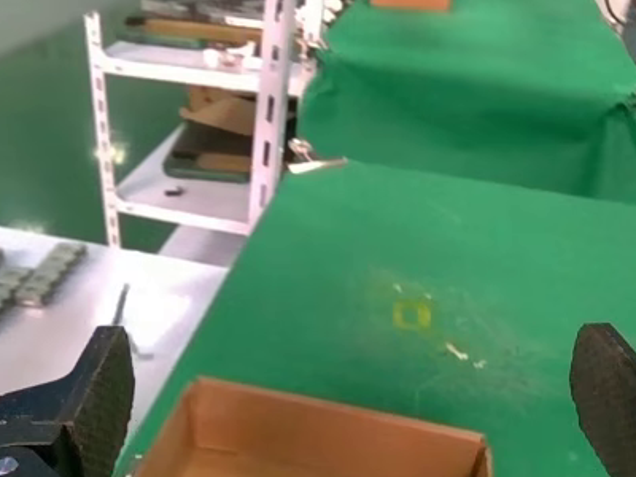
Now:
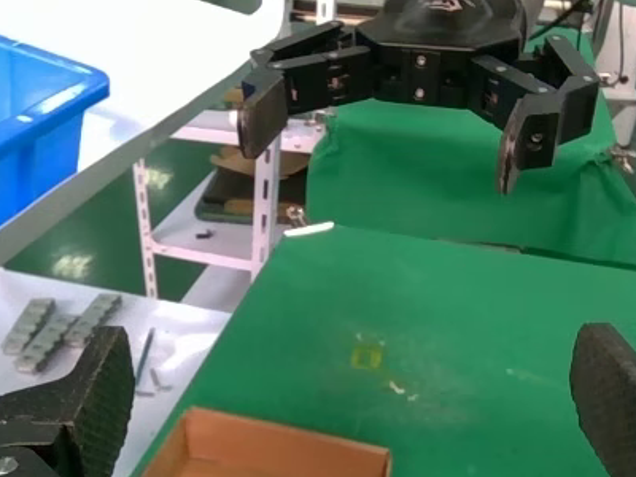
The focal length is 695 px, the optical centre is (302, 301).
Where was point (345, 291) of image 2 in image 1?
[374, 235]
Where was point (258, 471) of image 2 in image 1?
[292, 465]
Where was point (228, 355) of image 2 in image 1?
[233, 313]
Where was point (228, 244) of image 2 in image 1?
[203, 201]
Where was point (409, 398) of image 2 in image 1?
[475, 364]
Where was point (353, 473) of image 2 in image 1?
[430, 466]
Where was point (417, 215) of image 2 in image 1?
[420, 166]
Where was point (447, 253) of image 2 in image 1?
[487, 193]
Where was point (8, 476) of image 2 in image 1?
on the gripper
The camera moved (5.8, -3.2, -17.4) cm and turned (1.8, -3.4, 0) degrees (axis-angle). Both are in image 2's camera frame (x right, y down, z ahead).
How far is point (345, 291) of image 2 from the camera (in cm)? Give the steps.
Match in image 1: (374, 235)
Lens distortion: small
With the camera's turn undone = (374, 235) rotated by (-1.8, 3.4, 0) degrees = (416, 257)
Shift in x = 416 − 345 = 71 px
Pixels from centre = 416 − 302 = 114 px
Depth = (focal length × move right − pixels from centre × move ahead) / shift = (695 × 5.8 − 114 × (-17.4)) / 71 = (4031 − (-1983.6)) / 71 = 6014.6 / 71 = 84.7 cm
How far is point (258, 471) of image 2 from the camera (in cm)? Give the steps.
Match in image 1: (292, 465)
Lens distortion: small
With the camera's turn undone = (292, 465) rotated by (-1.8, 3.4, 0) degrees = (333, 488)
Shift in x = 333 − 258 = 75 px
Pixels from centre = 333 − 302 = 31 px
Depth = (focal length × move right − pixels from centre × move ahead) / shift = (695 × 5.8 − 31 × (-17.4)) / 75 = (4031 − (-539.4)) / 75 = 4570.4 / 75 = 60.9 cm
